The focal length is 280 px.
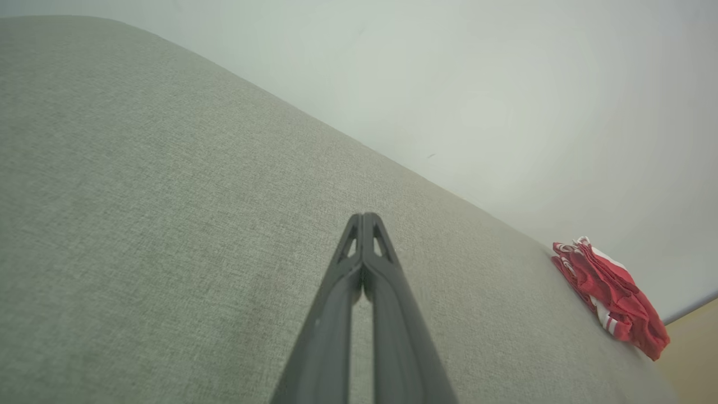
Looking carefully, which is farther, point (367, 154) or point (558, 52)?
point (558, 52)

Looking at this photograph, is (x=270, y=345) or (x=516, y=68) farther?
(x=516, y=68)

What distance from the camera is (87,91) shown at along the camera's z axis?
8.59 inches

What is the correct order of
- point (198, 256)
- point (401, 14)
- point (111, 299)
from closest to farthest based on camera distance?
point (111, 299)
point (198, 256)
point (401, 14)

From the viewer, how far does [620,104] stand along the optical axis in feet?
1.877

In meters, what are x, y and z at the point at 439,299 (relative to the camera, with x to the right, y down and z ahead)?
(0.076, 0.082, 0.252)

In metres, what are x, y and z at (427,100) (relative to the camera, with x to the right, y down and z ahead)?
(0.148, -0.241, 0.576)

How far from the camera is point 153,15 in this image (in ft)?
1.593

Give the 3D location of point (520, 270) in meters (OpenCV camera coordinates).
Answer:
(0.235, 0.084, 0.388)

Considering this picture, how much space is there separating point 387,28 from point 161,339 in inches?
22.71

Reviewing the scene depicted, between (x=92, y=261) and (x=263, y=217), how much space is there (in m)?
0.104

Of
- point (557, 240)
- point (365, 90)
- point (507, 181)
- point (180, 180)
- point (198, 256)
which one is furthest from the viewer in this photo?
point (557, 240)

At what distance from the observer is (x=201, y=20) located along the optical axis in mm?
492

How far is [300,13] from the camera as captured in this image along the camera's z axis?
49.0 cm

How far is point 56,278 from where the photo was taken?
0.126 meters

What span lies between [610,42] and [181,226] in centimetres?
78.4

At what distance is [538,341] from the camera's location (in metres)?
0.287

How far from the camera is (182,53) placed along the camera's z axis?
36.7 cm

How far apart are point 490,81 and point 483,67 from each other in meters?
0.033

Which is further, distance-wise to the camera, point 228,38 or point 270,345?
point 228,38

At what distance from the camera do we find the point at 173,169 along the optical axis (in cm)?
20.4

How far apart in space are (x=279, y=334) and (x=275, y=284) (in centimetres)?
3.3

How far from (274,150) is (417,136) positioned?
42.1cm
